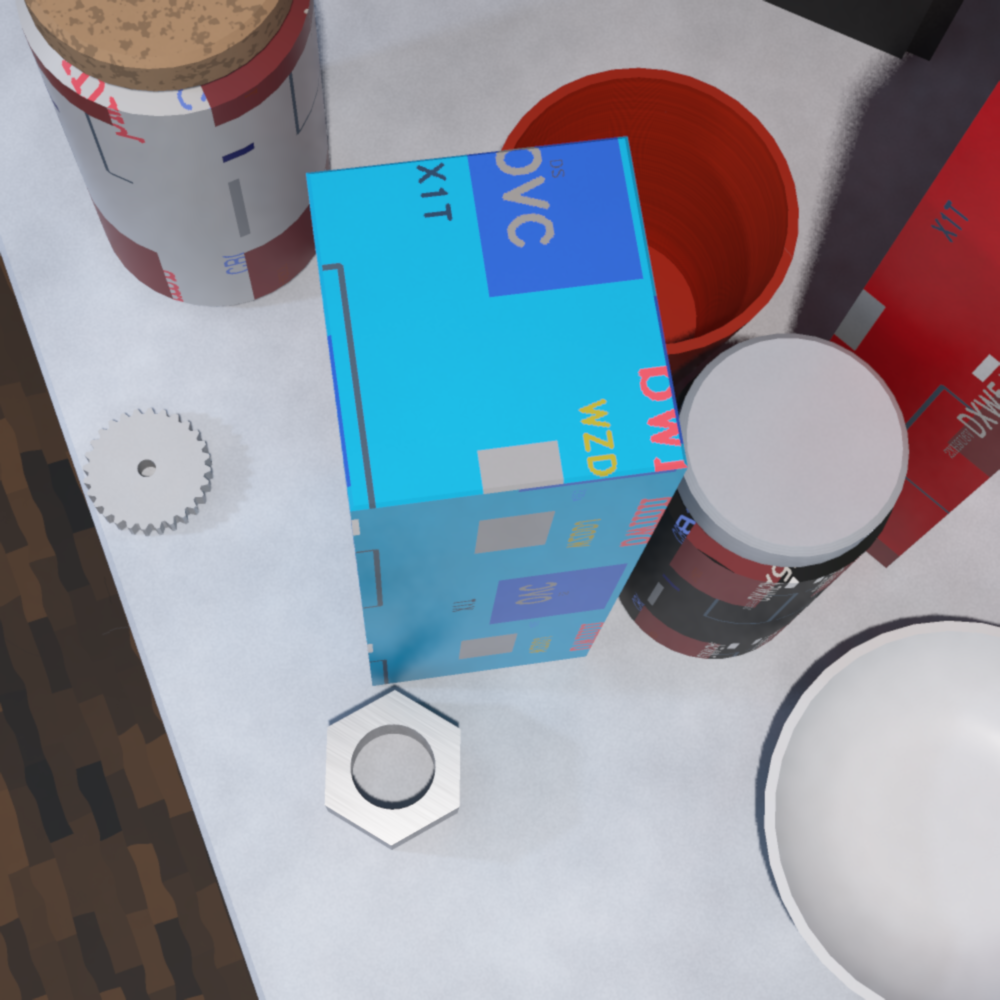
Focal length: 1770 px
The distance from the camera to the surface at (278,8) exceeds that to the box at (494,399) by 8.6 cm.
In terms of distance to the camera, between the jar at (768,493) and the gear at (141,452) the larger belongs to the gear.
The gear at (141,452) and the box at (494,399) are 22.7 cm apart.
The surface at (126,458) has a depth from the camera of 54.2 cm.
The nut at (371,727) appears at a camera distance of 51.2 cm.
The straight-line distance between the jar at (768,493) and the nut at (371,727) is 15.2 cm.
The camera sees the surface at (943,711) at a depth of 53.6 cm.
The camera sees the surface at (410,65) at a depth of 59.1 cm.
